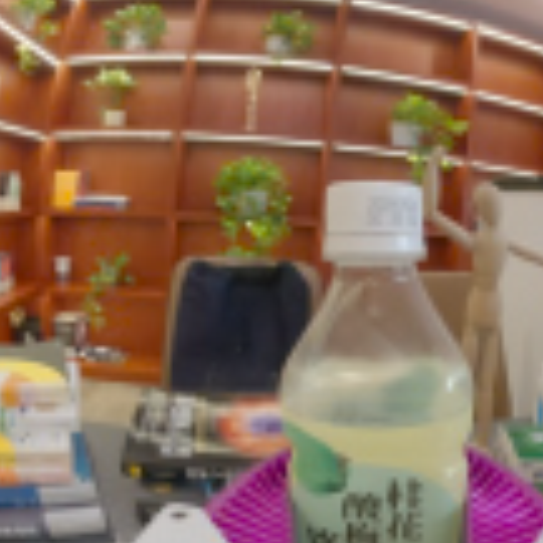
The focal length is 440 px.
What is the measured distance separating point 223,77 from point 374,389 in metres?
2.484

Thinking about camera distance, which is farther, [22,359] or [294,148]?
[294,148]

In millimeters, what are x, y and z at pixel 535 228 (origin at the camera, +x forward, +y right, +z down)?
(1056, 722, -121)

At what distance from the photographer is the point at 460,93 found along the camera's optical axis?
88.11 inches

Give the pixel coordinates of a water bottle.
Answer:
[374,429]

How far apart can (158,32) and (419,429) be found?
8.241 feet

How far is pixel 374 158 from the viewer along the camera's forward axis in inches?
93.50

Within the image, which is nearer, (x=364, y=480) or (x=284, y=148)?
(x=364, y=480)

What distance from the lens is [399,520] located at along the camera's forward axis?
0.302 feet

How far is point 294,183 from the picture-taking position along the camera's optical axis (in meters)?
2.387

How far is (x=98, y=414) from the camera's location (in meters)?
1.952

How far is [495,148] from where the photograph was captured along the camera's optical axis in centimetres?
239.9

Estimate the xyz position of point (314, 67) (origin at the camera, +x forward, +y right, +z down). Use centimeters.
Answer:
(220.0, 18.7, -110.0)

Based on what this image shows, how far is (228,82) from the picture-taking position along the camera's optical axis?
2304 mm

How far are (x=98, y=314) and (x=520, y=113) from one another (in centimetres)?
289.3

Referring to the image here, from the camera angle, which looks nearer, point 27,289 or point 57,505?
point 57,505

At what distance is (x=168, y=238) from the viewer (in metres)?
2.391

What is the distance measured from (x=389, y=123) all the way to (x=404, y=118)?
8.27 inches
